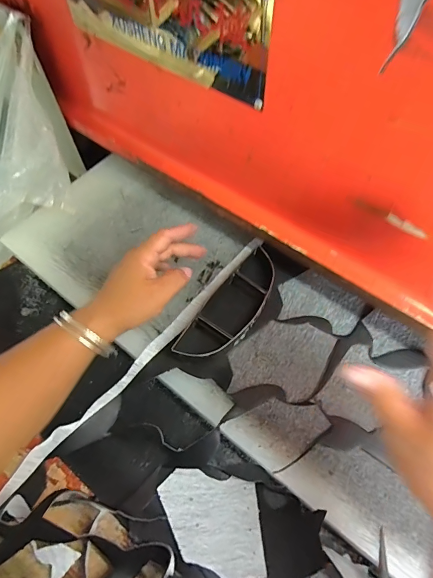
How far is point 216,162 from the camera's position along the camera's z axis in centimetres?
47.1

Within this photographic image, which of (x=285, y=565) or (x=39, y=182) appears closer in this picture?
(x=285, y=565)

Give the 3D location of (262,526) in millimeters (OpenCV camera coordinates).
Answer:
(49, 252, 392)

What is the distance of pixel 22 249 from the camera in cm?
55.9

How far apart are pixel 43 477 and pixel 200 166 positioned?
1.376 ft

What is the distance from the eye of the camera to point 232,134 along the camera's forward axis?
1.391 feet

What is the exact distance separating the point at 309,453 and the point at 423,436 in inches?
7.89

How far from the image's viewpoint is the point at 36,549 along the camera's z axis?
35.3 cm

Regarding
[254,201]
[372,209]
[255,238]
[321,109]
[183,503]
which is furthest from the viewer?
[255,238]

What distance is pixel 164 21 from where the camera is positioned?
1.207 feet

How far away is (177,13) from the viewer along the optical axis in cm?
34.6

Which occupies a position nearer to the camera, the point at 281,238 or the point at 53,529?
the point at 53,529

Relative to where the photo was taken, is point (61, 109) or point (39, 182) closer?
point (39, 182)

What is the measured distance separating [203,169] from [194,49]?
0.492 feet

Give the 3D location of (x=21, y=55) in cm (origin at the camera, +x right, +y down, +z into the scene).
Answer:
(-25.6, -30.7, 48.7)

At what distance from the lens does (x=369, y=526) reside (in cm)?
37.4

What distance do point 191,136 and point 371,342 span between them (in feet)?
1.13

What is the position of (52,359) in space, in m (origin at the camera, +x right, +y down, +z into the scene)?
(-0.150, 0.065, 0.340)

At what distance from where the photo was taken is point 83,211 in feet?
1.86

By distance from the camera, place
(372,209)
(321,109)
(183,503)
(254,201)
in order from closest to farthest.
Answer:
(321,109) < (372,209) < (183,503) < (254,201)

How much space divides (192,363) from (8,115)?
43.3 centimetres

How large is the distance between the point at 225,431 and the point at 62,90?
0.55 metres

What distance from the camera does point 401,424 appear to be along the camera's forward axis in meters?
0.24
